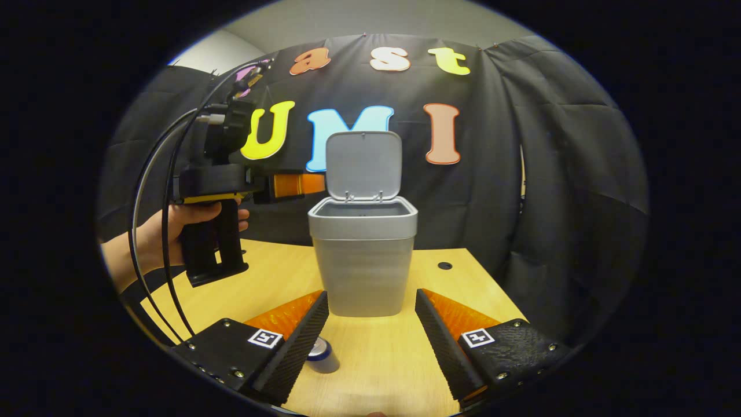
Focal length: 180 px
check: width of the garbage bin near [363, 218] < 0.08 m?
no
What's the depth of the garbage bin near [363, 218] in this frame? No need to be exact.
0.30 m from the camera.
